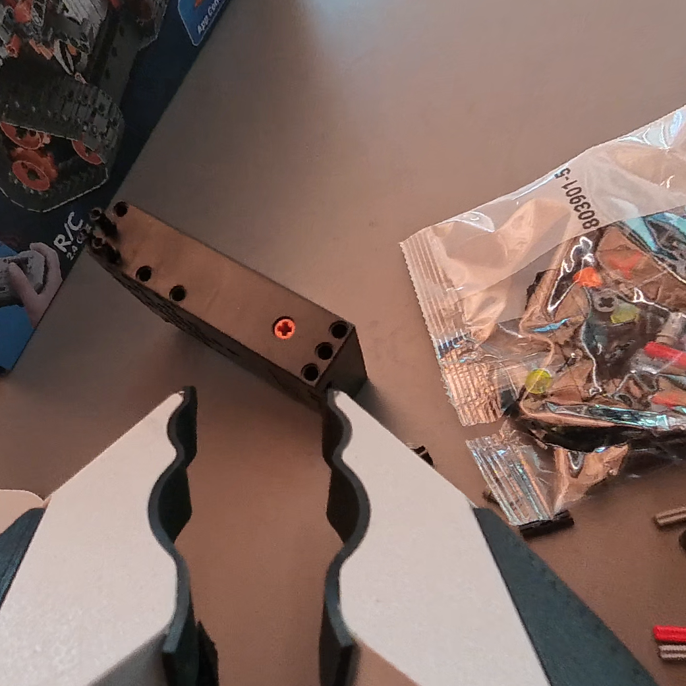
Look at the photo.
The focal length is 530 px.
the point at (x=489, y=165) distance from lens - 25 cm
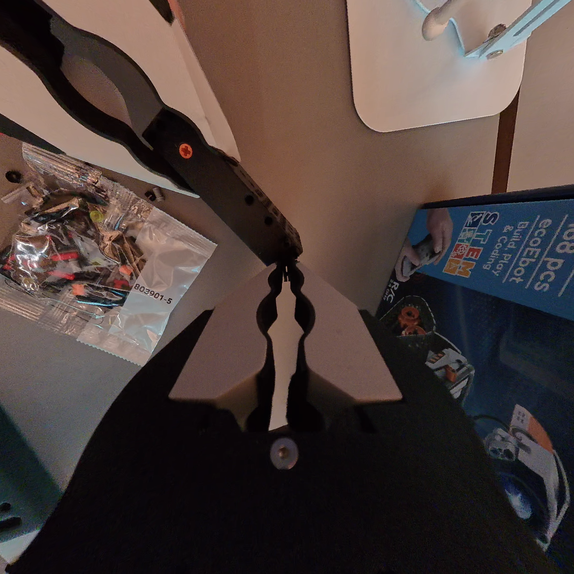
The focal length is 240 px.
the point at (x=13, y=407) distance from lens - 21 cm
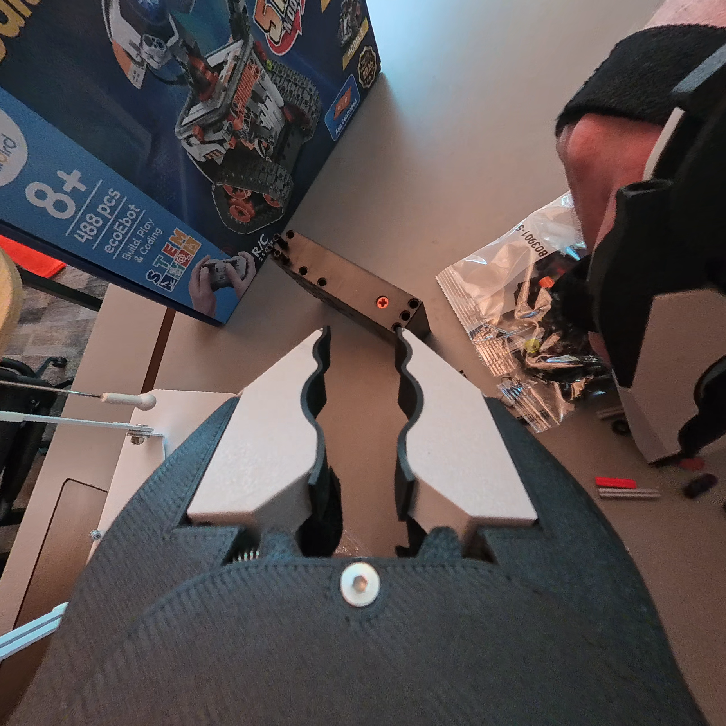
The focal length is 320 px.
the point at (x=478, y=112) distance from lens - 26 cm
